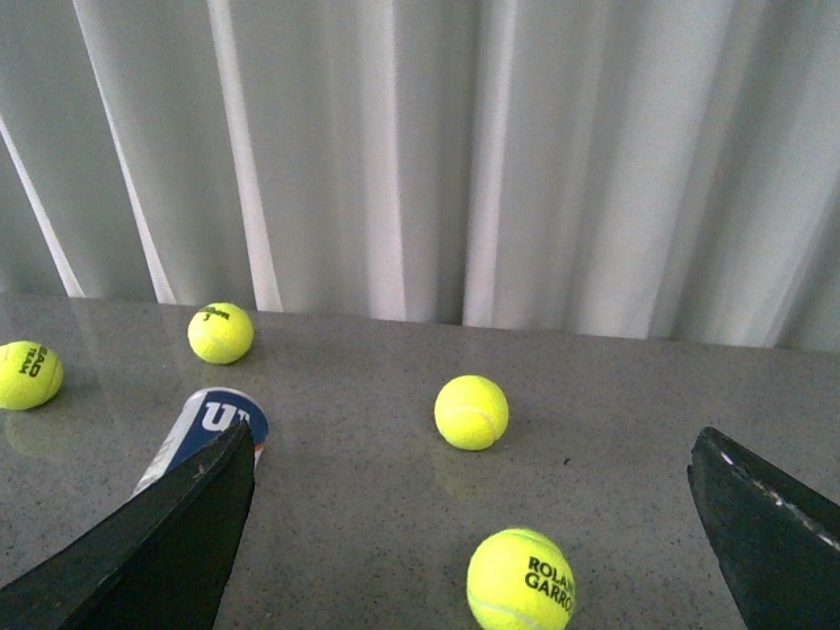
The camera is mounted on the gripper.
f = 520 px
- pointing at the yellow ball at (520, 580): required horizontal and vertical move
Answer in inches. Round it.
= right: 2, down: 8
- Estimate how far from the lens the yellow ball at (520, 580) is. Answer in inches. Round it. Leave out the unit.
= 12
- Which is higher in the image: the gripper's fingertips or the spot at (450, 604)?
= the gripper's fingertips
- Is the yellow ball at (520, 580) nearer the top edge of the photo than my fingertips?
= no
